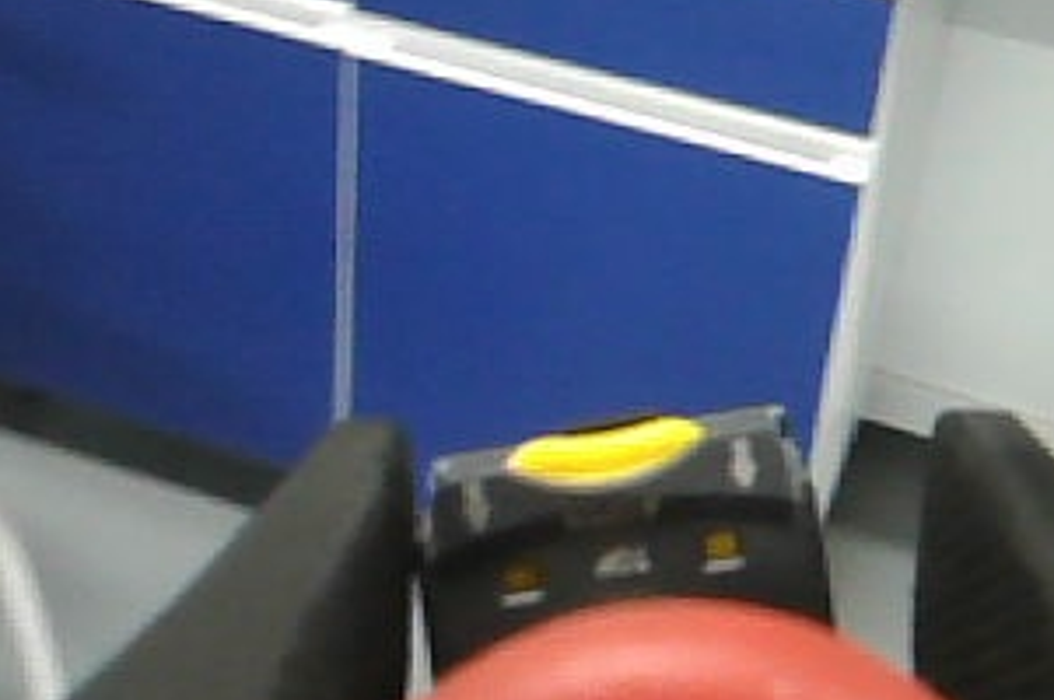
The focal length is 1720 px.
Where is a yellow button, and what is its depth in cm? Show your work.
Position in the image: (621, 456)
Opposite edges: (517, 472), (703, 440)
Span in the image = √((703 - 517)² + (472 - 440)²) = 189 px
Physical span ≈ 1.2 cm
Depth = focal length · physical span / span in the image = 1720 · 1.2 / 189 = 10.9 cm
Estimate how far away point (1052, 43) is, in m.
1.42
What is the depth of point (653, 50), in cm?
115.2
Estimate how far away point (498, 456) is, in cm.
10.8
